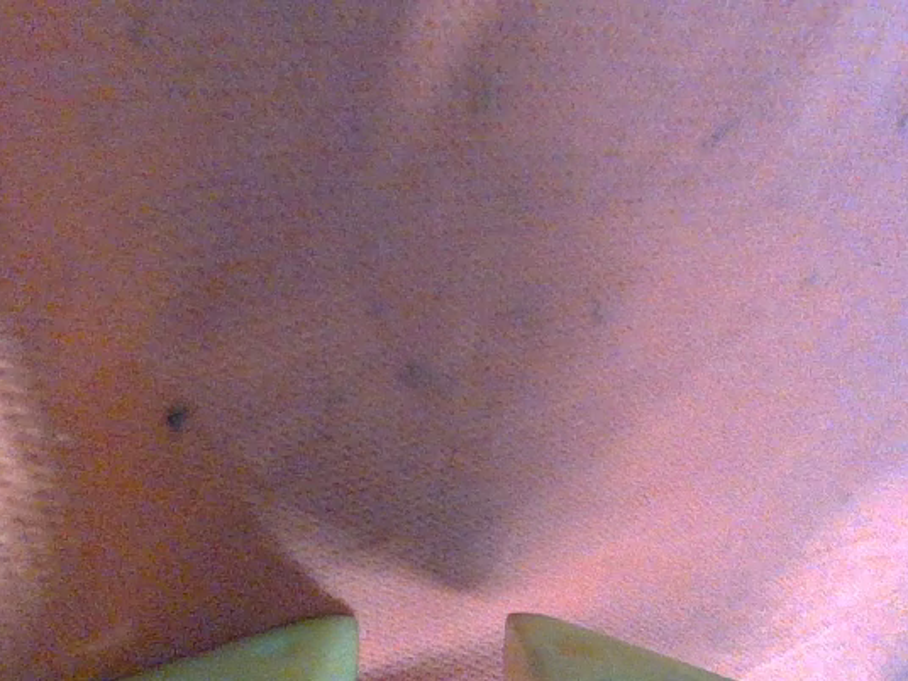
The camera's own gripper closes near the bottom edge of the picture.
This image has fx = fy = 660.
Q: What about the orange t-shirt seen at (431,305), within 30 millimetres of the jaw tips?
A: No.
